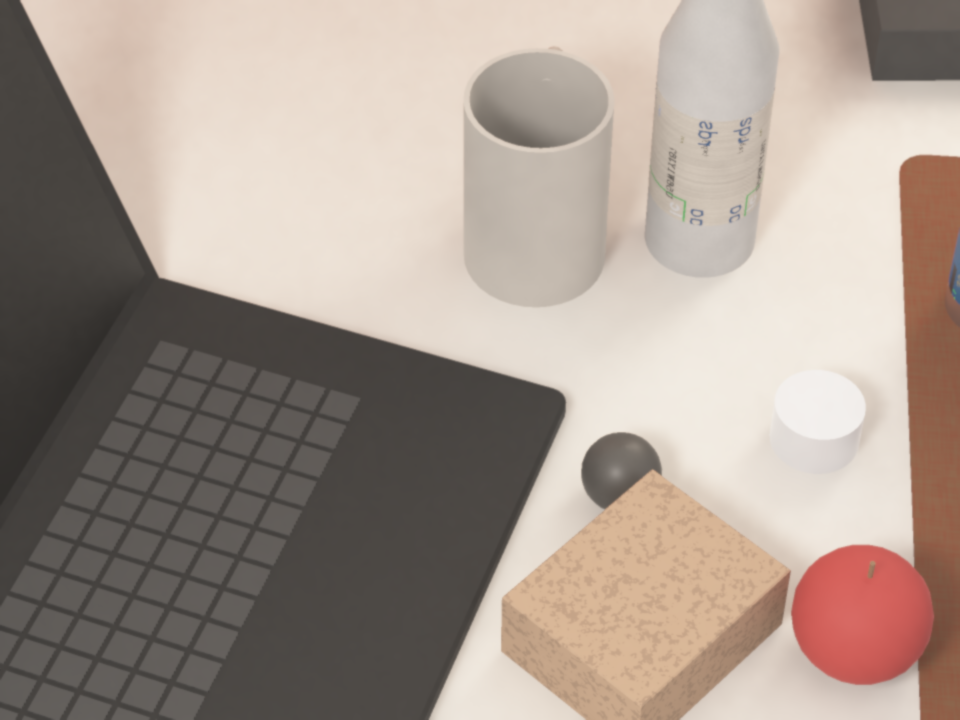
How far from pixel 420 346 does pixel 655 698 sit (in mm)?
270

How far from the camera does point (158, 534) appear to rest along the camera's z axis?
1.206 meters

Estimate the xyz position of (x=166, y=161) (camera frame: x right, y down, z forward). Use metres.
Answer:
(-0.174, -0.110, 1.389)

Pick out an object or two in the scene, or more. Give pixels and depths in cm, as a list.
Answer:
- mug (536, 192): 125.4 cm
- ball (616, 466): 120.2 cm

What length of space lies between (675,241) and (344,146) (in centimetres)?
20.4

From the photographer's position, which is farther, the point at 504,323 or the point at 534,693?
the point at 504,323

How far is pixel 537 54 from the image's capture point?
4.204ft

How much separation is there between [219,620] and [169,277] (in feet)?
0.770

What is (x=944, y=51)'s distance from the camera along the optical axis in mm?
1416

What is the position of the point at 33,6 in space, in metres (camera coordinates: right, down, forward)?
(-0.263, -0.209, 1.473)

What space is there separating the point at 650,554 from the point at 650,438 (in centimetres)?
11.5

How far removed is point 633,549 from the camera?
3.806ft

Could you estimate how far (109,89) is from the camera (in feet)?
4.682

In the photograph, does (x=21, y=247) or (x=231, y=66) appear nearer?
(x=21, y=247)

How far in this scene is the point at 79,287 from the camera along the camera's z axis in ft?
4.115

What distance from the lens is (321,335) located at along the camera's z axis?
129.0cm

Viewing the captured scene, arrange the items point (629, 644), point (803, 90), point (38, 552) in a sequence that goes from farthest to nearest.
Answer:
point (803, 90) > point (38, 552) > point (629, 644)

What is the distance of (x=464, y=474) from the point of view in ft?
4.038
